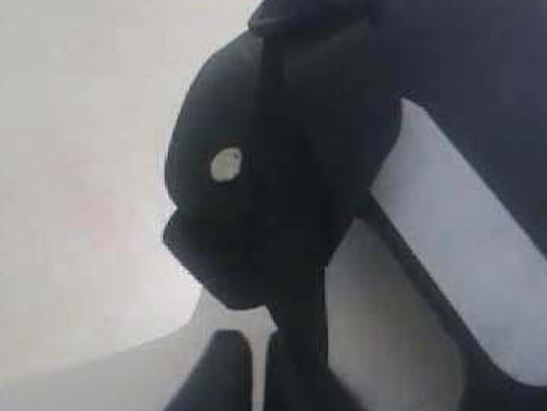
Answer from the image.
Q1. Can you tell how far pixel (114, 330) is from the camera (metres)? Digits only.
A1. 0.507

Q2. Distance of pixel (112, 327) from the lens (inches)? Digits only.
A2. 20.0

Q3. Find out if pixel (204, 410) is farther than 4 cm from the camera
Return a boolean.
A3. True

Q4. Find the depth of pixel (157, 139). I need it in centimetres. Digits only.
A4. 66.0

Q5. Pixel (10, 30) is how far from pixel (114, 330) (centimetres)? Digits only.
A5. 25.2

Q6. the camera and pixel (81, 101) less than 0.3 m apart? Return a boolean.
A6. False

